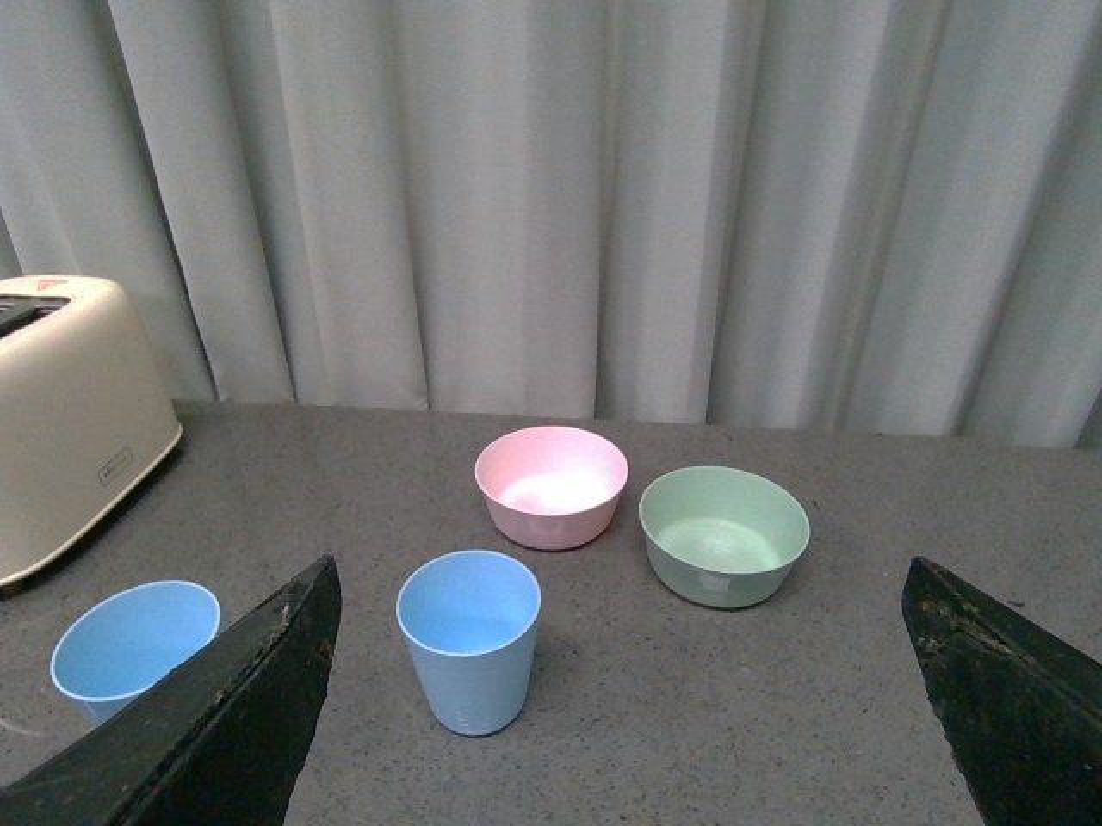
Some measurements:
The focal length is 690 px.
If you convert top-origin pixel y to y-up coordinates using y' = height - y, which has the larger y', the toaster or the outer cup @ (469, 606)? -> The toaster
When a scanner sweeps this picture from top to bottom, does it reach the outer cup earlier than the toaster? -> No
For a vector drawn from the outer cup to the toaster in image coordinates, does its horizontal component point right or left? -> Left
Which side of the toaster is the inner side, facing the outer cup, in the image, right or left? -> Right
